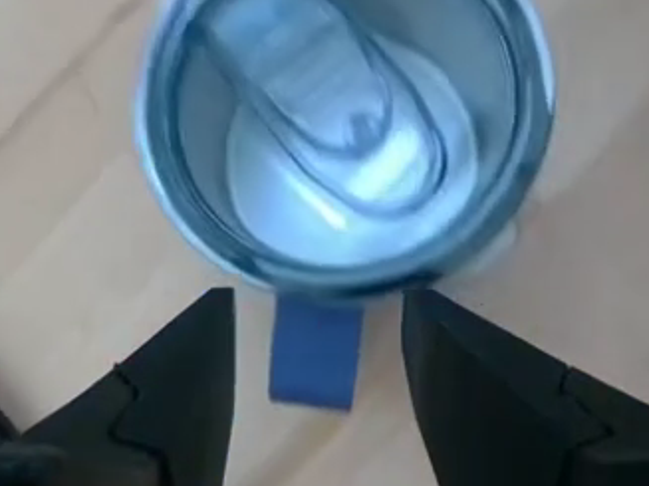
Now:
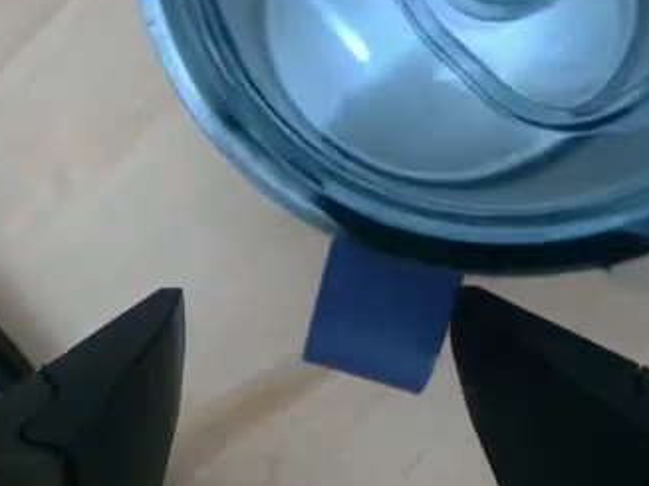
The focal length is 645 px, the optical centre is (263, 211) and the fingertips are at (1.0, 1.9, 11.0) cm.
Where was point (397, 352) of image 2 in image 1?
[330, 379]
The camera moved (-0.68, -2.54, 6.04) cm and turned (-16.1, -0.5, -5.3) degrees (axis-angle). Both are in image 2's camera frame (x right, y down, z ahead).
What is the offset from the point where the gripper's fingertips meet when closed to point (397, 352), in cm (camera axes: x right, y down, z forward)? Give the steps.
Match in image 1: (330, 379)
Lens distortion: small
Corrected for the turn = (330, 379) rotated by (16.1, 0.5, 5.3) degrees = (326, 200)
Parallax in y = 200 - 352 = -152 px
Pixels from centre = 200 - 211 = -11 px
Depth = (focal length * move down - pixels from centre * move ahead) / parallax = (645 * (-2.54) - (-11) * 6.04) / (-152) = (-1638.3 - (-66.44)) / (-152) = -1571.86 / (-152) = 10.3 cm
Right of the camera = (x - centre x) * depth / focal length = (397 - 263) * 10.3 / 645 = 2.1 cm
Down from the camera = (y - centre y) * depth / focal length = (352 - 211) * 10.3 / 645 = 2.3 cm
From the fingertips = (right, down, depth) - fingertips = (2.1, 2.3, 10.3) - (1.0, 1.9, 11.0) = (1.1, 0.4, -0.7) cm
Between the fingers? yes
